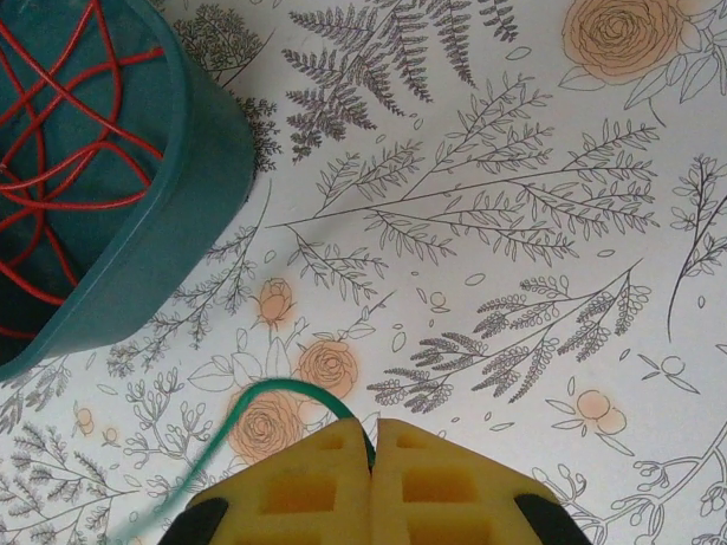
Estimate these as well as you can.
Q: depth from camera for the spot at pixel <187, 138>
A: The spot at pixel <187, 138> sits about 5.9 in away.
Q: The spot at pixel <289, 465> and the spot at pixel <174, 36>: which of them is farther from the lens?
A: It would be the spot at pixel <174, 36>.
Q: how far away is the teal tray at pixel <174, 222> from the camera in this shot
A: 6.7 in from the camera.
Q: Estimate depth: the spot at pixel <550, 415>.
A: The camera is 6.6 in from the spot at pixel <550, 415>.
